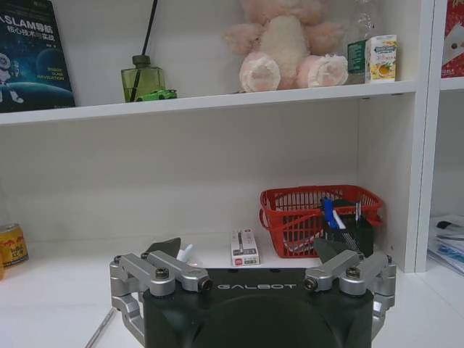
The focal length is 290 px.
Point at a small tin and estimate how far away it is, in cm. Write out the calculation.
Location: (13, 248)
Edge pixels: (7, 225), (17, 263)
Span in the image = sqrt((17 - 7)^2 + (263 - 225)^2) = 39 px
Physical span: about 9.5 cm
Distance = focal length * physical span / span in the image = 290 * 9.5 / 39 = 70.6 cm
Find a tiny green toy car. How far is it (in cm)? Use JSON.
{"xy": [162, 94], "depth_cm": 52.8}
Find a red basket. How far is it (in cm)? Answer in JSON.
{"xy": [291, 214], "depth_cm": 56.3}
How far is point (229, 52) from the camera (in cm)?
67.2
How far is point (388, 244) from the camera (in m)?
0.590
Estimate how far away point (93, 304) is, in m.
0.491
